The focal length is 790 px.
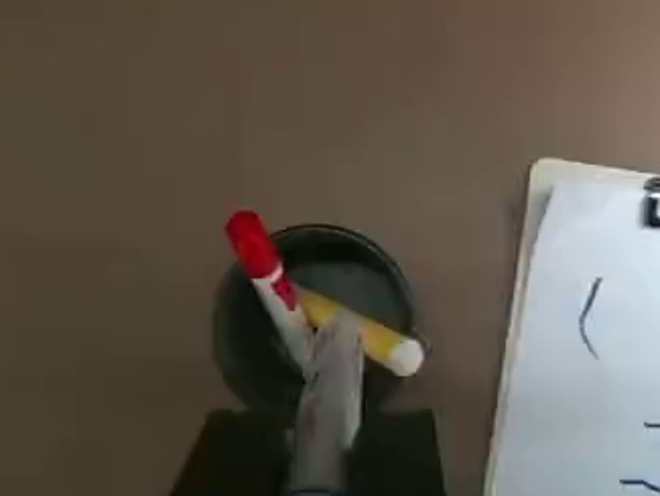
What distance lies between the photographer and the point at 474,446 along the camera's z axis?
0.433 metres

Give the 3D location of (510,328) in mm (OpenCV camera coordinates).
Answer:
(100, 44, 431)

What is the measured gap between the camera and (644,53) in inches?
16.90

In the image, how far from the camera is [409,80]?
44.2 centimetres

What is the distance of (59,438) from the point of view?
45.6 centimetres

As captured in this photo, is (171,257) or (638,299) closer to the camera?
(638,299)

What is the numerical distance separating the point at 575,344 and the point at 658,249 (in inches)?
2.74

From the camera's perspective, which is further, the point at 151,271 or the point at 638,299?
the point at 151,271

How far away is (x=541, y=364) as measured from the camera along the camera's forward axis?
0.428m

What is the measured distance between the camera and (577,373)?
0.426 meters

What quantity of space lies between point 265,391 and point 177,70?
20.0 centimetres

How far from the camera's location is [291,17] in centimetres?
45.0

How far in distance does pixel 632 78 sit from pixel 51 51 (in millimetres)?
336

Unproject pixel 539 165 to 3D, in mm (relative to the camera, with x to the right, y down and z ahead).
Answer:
(117, -46, 432)

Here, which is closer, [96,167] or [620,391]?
[620,391]

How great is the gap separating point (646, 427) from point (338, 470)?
13.36 inches

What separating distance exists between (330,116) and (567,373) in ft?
0.637

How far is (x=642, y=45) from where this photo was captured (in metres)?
0.430

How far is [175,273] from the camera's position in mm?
453

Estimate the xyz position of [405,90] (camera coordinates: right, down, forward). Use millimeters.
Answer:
(43, -90, 442)

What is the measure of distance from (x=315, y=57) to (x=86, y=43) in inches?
5.33
